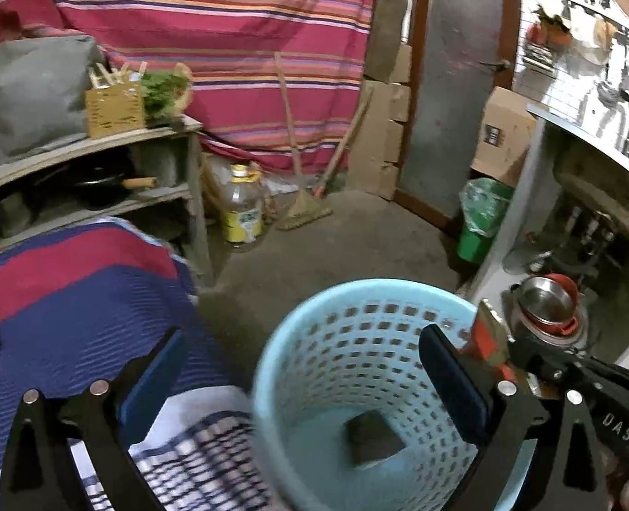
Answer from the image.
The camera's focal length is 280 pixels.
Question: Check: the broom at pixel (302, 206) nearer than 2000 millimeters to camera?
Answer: yes

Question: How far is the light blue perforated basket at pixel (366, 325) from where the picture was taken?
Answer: 11.4 inches from the camera.

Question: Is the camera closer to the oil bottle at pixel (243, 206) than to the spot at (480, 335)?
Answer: no

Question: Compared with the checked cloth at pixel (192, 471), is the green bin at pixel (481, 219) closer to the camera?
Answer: no

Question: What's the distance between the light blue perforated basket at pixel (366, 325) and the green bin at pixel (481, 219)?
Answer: Looks like 30.7 inches.

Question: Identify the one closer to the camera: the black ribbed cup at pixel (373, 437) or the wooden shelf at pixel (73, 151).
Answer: Should be the black ribbed cup.

